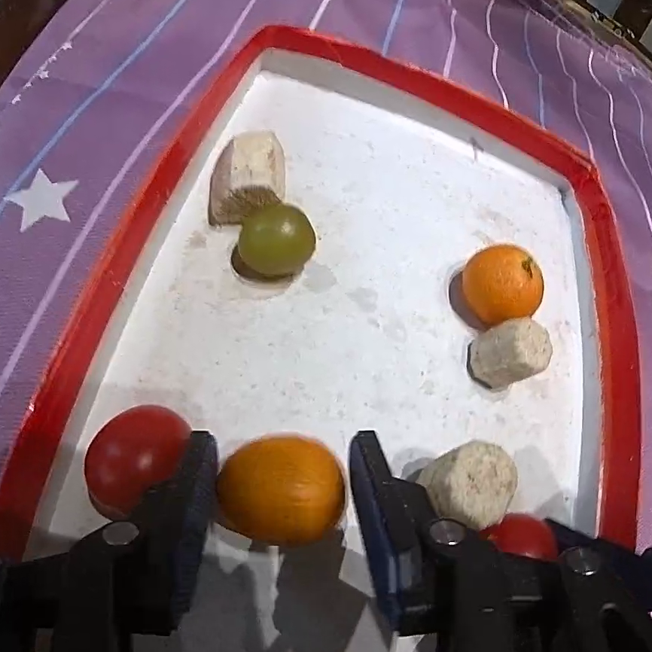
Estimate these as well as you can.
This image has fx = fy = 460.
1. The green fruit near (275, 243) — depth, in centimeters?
15.7 centimeters
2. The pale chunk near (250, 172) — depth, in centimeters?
15.9 centimeters
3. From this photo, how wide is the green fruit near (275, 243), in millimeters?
27 millimeters
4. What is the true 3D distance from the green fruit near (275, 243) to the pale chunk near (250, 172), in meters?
0.028 meters
